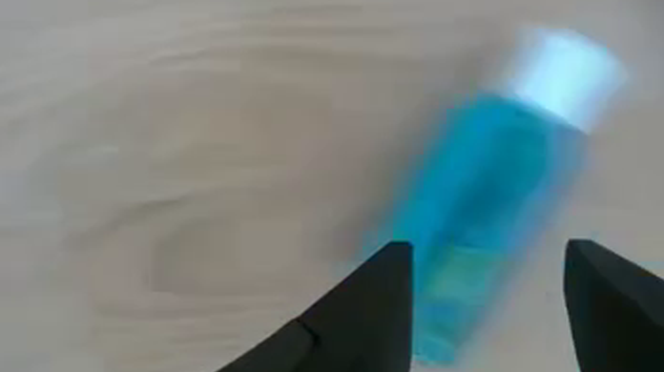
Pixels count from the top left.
camera depth of the white cap at (565, 77) (mm) = 162
the surface at (613, 79) depth from viewpoint (mm) = 164
the surface at (628, 222) depth (from camera) (mm) = 176
line length the white cap at (565, 77) to the surface at (613, 79) (mm) = 15
camera range to the surface at (147, 94) (mm) = 153
